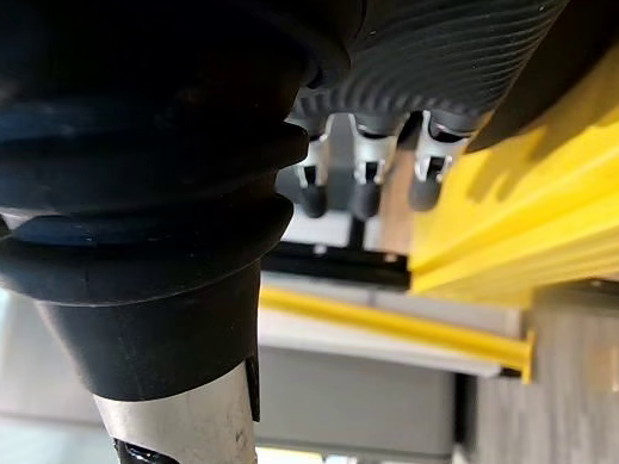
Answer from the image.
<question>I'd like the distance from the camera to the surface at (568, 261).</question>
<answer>17.8cm</answer>
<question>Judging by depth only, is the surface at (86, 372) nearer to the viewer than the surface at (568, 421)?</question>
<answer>yes</answer>
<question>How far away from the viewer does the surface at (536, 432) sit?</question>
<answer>96.7cm</answer>
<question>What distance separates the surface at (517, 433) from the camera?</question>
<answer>104.1cm</answer>
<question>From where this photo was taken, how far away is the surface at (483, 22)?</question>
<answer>7.5cm</answer>
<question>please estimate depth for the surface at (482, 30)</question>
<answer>7.7cm</answer>
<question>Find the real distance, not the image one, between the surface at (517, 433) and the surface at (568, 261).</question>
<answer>116.6cm</answer>
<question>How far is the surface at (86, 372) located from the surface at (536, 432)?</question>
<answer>125.0cm</answer>
